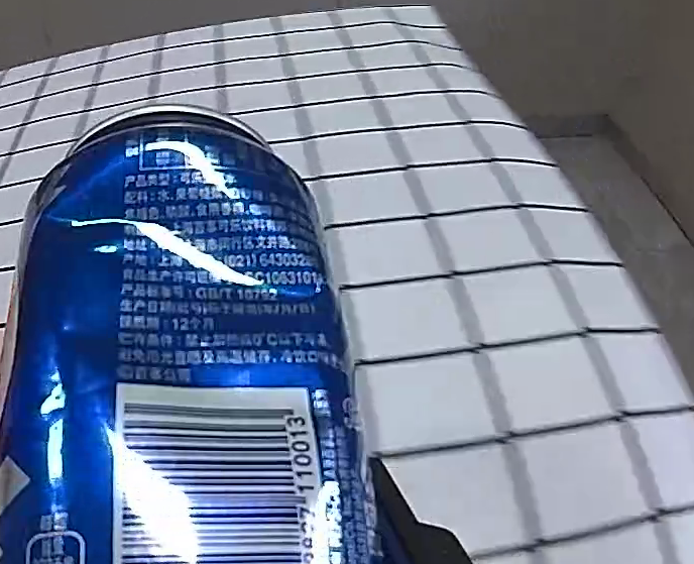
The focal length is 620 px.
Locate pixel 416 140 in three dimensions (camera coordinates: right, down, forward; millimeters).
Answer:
(39, -73, 322)

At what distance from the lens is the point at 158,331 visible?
9.1cm

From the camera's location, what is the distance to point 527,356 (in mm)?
220

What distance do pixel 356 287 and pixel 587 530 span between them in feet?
0.417

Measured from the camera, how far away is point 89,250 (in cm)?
9.6

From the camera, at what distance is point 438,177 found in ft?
0.977

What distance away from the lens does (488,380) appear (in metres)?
0.213

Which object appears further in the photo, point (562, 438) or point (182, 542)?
point (562, 438)

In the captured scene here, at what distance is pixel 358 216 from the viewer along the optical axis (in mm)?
276

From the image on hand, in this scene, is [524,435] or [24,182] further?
[24,182]

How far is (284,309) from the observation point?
101 mm

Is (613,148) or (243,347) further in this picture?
(613,148)

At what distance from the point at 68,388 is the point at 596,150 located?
202.6 centimetres

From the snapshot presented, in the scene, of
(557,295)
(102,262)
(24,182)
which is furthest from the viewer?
(24,182)

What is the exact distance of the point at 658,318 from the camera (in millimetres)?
1385

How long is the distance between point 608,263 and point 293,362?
20.5 cm

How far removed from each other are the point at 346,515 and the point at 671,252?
171.4 cm

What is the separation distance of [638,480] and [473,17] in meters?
1.624

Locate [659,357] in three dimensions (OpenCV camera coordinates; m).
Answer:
(0.124, 0.027, 0.220)

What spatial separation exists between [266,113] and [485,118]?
0.412ft

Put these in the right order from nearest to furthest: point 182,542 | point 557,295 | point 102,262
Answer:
point 182,542, point 102,262, point 557,295

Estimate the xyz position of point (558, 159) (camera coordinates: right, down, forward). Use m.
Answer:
(0.669, -0.369, 1.823)

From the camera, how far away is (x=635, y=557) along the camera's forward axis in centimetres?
16.4
